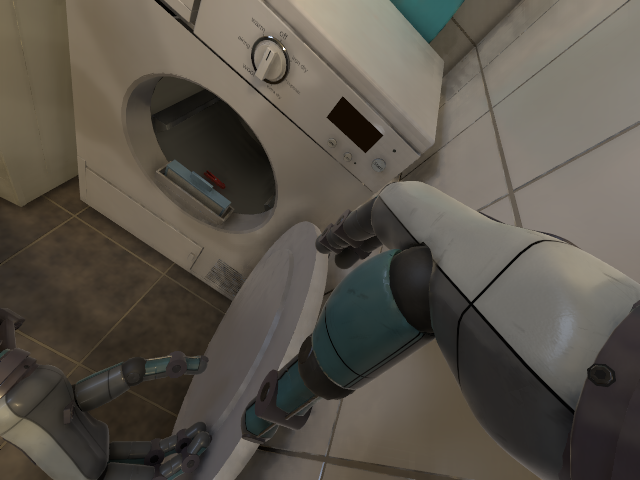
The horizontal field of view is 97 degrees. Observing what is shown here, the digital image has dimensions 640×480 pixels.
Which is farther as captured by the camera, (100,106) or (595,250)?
(100,106)

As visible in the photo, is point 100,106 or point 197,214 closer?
point 100,106

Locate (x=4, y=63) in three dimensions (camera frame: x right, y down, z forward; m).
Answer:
(-0.578, -0.323, 0.517)

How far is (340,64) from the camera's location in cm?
39.3

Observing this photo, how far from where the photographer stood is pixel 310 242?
43.9 centimetres

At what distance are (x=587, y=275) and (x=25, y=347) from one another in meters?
1.027

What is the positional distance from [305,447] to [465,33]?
1053 millimetres

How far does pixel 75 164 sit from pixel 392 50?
0.958 m

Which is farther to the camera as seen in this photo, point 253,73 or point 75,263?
point 75,263

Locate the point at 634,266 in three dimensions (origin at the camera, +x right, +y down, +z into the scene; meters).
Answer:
(0.184, 0.016, 0.165)

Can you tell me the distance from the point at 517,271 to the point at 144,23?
60.7cm

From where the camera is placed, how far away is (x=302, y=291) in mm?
357

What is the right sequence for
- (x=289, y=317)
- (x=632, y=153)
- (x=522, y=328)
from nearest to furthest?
(x=522, y=328) < (x=632, y=153) < (x=289, y=317)

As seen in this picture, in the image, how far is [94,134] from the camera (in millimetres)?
660

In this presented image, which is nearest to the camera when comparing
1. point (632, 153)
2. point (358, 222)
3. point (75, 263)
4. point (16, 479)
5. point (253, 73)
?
point (358, 222)

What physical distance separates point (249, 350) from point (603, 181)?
1.340 ft

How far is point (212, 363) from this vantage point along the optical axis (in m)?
0.527

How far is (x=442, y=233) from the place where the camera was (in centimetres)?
9.4

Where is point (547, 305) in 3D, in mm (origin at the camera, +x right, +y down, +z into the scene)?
(49, 14, 61)

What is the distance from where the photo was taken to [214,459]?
1.016ft

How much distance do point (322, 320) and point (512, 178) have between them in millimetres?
298

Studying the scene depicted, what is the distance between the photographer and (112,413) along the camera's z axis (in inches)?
28.32

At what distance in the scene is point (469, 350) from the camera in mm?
70
